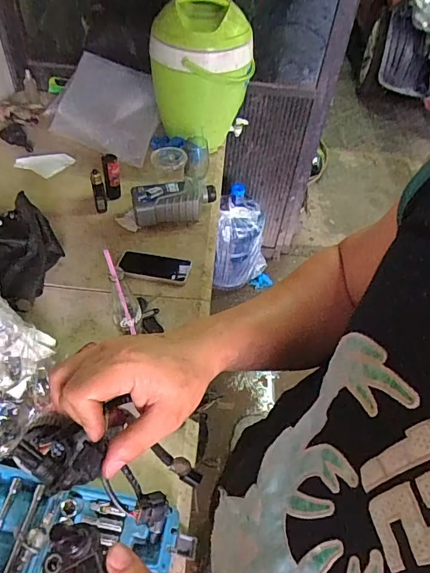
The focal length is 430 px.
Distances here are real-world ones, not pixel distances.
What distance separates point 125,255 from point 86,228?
0.184m

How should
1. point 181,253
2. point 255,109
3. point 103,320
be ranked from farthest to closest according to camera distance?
point 255,109 → point 181,253 → point 103,320

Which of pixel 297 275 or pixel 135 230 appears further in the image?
pixel 135 230

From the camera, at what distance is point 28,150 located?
1328 millimetres

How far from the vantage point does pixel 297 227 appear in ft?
7.252

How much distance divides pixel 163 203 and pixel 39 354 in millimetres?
487

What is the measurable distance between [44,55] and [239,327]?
159.6 cm

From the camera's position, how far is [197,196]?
1162mm

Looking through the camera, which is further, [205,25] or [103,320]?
[205,25]

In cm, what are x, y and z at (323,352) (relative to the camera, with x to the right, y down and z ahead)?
(11.1, 6.9, 44.5)

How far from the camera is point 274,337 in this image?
414mm

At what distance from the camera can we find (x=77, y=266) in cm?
102.5

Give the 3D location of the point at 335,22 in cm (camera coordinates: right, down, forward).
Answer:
(39.6, -86.6, 147.3)

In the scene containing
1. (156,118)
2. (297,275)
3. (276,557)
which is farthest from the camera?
(156,118)

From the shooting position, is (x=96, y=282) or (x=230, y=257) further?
(x=230, y=257)

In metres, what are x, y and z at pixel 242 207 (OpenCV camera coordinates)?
(0.109, -0.319, 1.778)

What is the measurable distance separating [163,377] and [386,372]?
152 millimetres

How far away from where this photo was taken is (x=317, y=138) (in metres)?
1.822

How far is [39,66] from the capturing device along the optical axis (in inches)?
63.63

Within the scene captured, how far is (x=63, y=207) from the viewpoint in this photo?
119.1 cm

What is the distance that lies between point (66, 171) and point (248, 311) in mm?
1057

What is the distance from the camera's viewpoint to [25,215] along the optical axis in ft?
3.114

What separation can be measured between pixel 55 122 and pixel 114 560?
4.560 feet
